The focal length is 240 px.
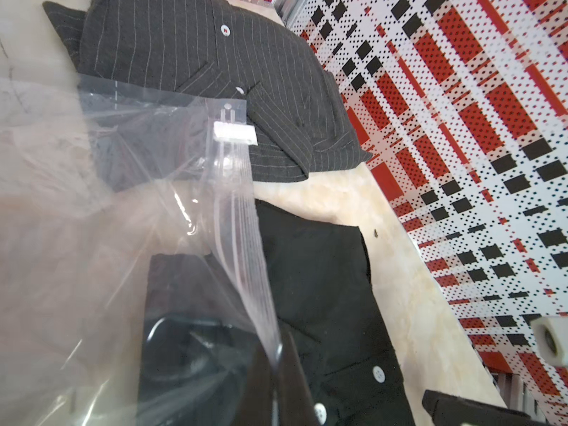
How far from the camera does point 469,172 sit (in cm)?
37.0

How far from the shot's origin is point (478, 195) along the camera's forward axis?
1.220ft

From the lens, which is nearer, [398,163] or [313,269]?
[313,269]

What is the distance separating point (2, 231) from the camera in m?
0.127

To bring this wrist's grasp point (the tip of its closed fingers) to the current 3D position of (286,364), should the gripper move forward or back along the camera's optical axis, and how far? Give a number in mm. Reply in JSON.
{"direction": "back", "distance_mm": 19}

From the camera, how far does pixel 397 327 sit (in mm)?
287

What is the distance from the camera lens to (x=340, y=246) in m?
0.247

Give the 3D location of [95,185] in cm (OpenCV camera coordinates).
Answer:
(-13.1, -1.8, 15.9)

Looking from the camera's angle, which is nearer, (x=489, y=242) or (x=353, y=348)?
(x=353, y=348)

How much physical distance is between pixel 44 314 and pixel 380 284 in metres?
0.304

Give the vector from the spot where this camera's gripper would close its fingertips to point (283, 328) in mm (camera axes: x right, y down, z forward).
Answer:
(4, 32, 86)

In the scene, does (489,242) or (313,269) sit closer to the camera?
(313,269)

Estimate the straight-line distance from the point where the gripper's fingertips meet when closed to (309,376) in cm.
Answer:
10.6

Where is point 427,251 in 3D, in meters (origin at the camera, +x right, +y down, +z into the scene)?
(0.259, 0.065, 0.446)

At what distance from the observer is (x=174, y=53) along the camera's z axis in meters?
0.219

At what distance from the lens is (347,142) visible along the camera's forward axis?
0.324 meters

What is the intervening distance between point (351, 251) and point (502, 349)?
0.381 m

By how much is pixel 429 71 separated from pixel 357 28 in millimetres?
137

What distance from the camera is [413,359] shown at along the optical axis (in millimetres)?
283

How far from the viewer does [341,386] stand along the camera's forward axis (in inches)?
7.46

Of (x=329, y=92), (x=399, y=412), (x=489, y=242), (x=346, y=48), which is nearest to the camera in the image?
(x=399, y=412)

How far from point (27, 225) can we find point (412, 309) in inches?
15.02

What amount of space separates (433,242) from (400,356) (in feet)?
0.764

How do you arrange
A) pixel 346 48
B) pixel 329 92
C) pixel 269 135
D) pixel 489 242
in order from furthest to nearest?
1. pixel 346 48
2. pixel 489 242
3. pixel 329 92
4. pixel 269 135

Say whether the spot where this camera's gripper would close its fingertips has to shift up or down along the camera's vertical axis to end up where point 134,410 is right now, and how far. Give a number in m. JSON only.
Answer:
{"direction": "down", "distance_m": 0.056}

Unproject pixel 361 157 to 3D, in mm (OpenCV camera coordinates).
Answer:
(111, -75, 349)

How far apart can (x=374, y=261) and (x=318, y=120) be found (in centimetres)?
18.5
